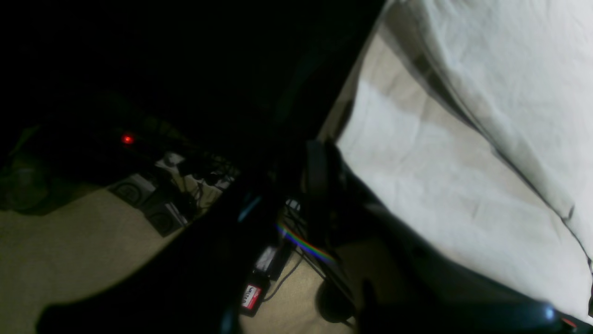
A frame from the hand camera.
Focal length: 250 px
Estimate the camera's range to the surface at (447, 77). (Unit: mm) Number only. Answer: 170
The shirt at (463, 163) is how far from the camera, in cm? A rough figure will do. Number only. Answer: 19
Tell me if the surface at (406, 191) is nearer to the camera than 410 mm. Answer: yep
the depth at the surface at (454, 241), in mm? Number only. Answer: 195
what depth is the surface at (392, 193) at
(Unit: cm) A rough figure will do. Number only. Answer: 17
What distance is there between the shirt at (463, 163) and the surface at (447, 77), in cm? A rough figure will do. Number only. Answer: 6
